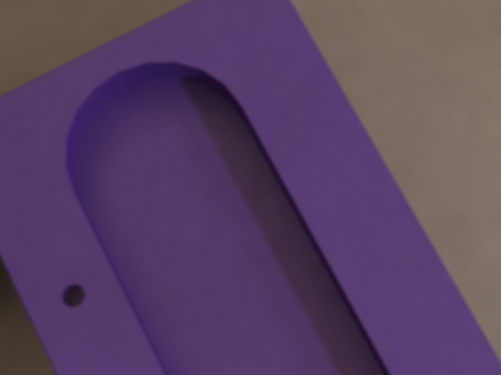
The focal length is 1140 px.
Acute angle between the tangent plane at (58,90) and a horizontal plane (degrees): 0
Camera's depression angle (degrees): 76
